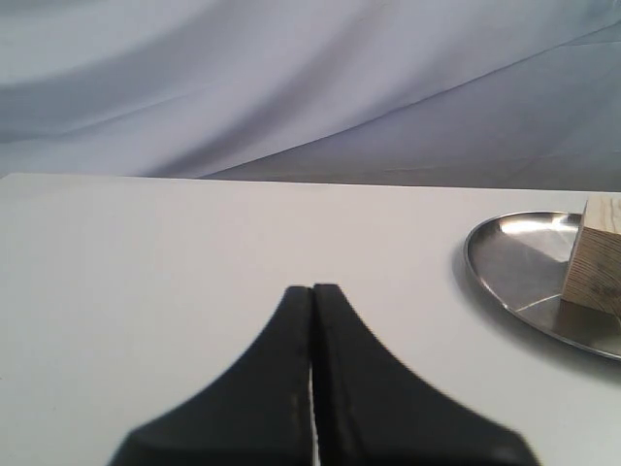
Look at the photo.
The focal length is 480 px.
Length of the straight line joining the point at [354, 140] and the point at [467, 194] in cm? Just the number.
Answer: 42.3
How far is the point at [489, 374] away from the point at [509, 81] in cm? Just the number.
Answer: 75.9
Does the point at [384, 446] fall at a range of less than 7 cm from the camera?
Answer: Yes.
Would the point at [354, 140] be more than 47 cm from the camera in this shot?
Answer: Yes.
